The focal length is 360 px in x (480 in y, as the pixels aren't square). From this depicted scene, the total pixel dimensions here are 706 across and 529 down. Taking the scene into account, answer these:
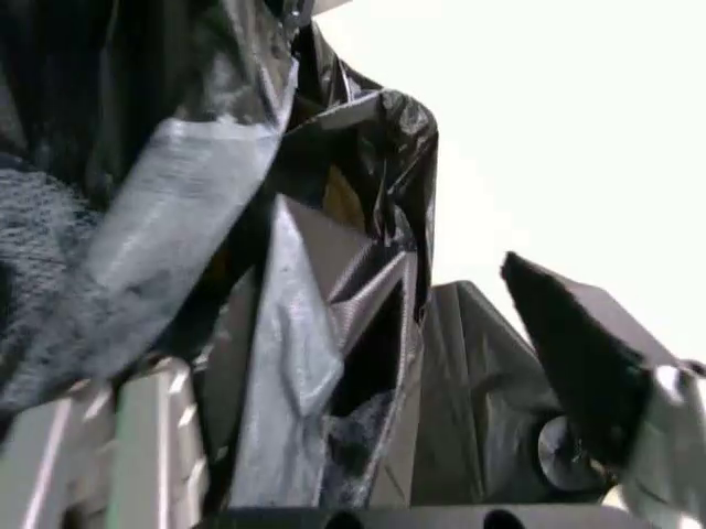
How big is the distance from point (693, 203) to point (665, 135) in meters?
0.07

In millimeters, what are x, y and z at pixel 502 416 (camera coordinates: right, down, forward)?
(169, 123, 388)

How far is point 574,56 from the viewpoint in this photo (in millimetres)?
502

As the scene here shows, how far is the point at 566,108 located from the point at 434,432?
0.38 meters

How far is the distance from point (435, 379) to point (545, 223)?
21.3cm

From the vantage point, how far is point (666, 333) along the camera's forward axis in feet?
1.26

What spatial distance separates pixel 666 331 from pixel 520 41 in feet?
1.17

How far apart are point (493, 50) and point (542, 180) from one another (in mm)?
184

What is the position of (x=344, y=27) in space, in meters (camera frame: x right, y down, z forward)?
(-0.006, -0.329, 0.648)

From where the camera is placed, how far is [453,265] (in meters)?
0.47

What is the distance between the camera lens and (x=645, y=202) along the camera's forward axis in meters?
0.42

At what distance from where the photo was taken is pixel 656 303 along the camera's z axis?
394 millimetres

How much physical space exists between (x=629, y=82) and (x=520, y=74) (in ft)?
0.45

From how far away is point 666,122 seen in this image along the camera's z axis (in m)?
0.44

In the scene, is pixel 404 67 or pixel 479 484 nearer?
pixel 479 484

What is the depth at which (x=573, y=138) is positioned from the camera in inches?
18.55

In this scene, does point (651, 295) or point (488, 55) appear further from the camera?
point (488, 55)

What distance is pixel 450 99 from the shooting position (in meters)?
0.54

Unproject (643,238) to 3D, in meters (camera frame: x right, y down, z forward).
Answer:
(0.349, -0.025, 0.414)

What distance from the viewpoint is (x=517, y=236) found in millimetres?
460

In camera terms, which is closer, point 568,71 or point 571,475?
point 571,475
